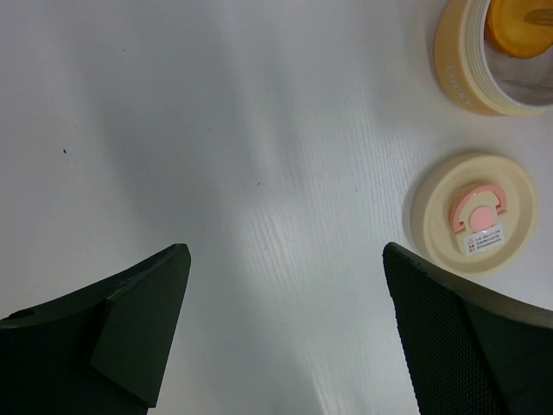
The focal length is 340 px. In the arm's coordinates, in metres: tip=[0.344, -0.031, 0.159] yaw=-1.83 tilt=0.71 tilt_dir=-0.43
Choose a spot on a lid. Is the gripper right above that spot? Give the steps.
Lid: pixel (473, 186)
Going straight down, the gripper lands at: (261, 202)
Error right in the picture ≈ 0.186 m
Error up in the picture ≈ 0.012 m
Picture right, in the arm's axes = (cos(yaw), sin(yaw)) = (cos(-1.83), sin(-1.83)) = (-0.256, -0.967)
Picture up, in the arm's axes = (-sin(yaw), cos(yaw)) = (0.967, -0.256)
Move = error right · picture right + error up · picture up = 0.186 · (-0.256, -0.967) + 0.012 · (0.967, -0.256) = (-0.036, -0.183) m
New position = tip + move = (0.344, -0.031) + (-0.036, -0.183) = (0.308, -0.214) m
Distance to move = √((-0.036)² + (-0.183)²) = 0.187 m
Lined up (within 0.02 m)? 0.187 ≥ 0.02, so no
